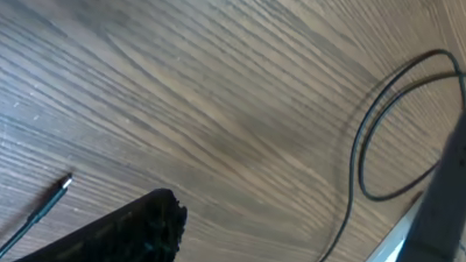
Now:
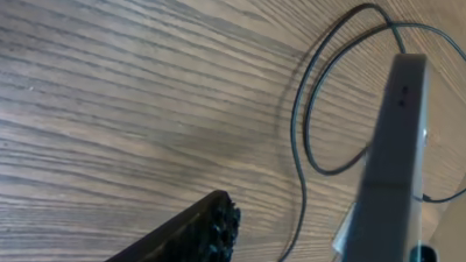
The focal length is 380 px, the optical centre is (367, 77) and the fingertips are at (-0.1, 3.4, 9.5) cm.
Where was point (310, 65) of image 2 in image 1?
[382, 93]
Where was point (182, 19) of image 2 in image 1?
[293, 29]
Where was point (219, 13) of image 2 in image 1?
[322, 31]
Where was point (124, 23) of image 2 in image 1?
[253, 24]
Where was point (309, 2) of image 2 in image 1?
[394, 38]
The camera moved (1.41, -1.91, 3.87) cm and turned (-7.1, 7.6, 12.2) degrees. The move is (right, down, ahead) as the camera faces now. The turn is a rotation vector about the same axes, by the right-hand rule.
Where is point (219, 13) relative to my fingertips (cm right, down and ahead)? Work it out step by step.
Match in image 1: (322, 31)
Lens distortion: small
With the camera's turn undone = (322, 31) rotated by (7.1, -7.6, -12.2) degrees = (254, -3)
Shift in x = 254 - 219 = 35 px
Pixels from centre = 254 - 367 = -113 px
Depth = (focal length × move right - pixels from centre × move ahead) / shift = (380 × 1.41 - (-113) × 3.87) / 35 = (535.8 - (-437.31)) / 35 = 973.11 / 35 = 27.8 cm
Right of the camera = (x - centre x) × depth / focal length = (219 - 367) × 27.8 / 380 = -10.8 cm
Down from the camera = (y - centre y) × depth / focal length = (13 - 77) × 27.8 / 380 = -4.7 cm
Offset = (right, down, depth) - fingertips = (-10.8, -4.7, 27.8) - (-0.1, 3.4, 9.5) = (-10.7, -8.1, 18.3) cm
If I closed now, would that point be between the fingertips? no
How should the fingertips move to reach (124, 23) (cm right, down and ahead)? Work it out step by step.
Match in image 1: (253, 24)
Lens distortion: small
With the camera's turn undone = (253, 24) rotated by (7.1, -7.6, -12.2) degrees = (178, 4)
Shift in x = 178 - 124 = 54 px
Pixels from centre = 178 - 367 = -189 px
Depth = (focal length × move right - pixels from centre × move ahead) / shift = (380 × 1.41 - (-189) × 3.87) / 54 = (535.8 - (-731.43)) / 54 = 1267.23 / 54 = 23.5 cm
Right of the camera ≈ -15.2 cm
Down from the camera ≈ -3.4 cm
Offset = (right, down, depth) - fingertips = (-15.2, -3.4, 23.5) - (-0.1, 3.4, 9.5) = (-15.1, -6.8, 14.0) cm
If I closed now, would that point be between the fingertips? no
